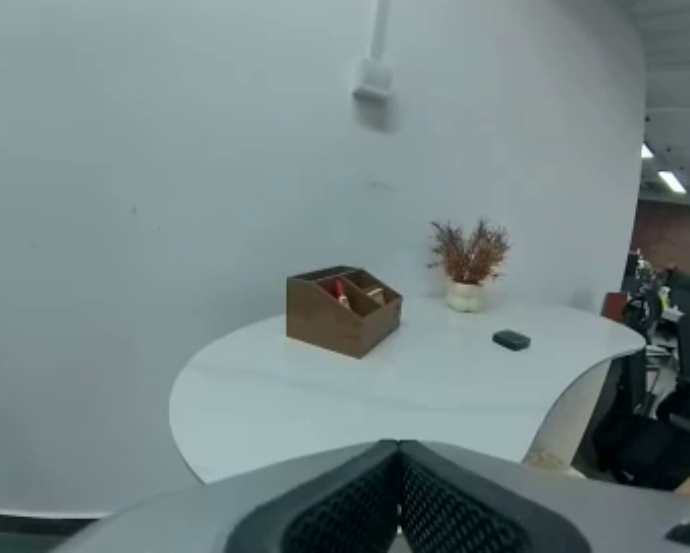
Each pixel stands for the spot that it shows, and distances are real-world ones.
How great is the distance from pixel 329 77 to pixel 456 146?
1.436ft

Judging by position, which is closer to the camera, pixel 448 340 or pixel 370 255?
pixel 448 340

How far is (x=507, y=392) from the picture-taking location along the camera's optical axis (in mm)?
417

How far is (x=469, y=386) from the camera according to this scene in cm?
43.6

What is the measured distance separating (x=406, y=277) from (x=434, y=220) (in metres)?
0.198

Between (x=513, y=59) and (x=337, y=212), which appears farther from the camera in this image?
(x=513, y=59)

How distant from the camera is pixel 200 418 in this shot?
1.122ft

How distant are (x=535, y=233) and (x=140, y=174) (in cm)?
133.1

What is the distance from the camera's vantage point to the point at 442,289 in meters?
0.972

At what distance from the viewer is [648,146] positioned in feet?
7.609

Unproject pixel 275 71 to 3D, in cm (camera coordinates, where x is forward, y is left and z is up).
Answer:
(65.1, 17.6, 48.2)

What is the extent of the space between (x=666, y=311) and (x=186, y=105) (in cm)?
443.1

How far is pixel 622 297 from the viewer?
5.136 ft

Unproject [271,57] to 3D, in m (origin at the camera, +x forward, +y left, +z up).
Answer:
(0.640, 0.187, 0.515)

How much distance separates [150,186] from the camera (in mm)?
615

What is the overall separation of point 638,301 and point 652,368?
1.885ft

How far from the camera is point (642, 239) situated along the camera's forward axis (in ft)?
11.859

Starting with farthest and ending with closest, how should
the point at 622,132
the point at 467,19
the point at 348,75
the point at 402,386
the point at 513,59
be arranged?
the point at 622,132
the point at 513,59
the point at 467,19
the point at 348,75
the point at 402,386

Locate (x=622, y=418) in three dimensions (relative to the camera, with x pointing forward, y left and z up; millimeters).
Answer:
(986, -1283, -675)

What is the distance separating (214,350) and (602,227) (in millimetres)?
1905

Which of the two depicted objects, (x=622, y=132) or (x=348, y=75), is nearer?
(x=348, y=75)

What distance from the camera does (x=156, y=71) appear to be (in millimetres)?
559

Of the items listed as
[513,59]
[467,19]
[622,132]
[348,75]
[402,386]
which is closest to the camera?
[402,386]
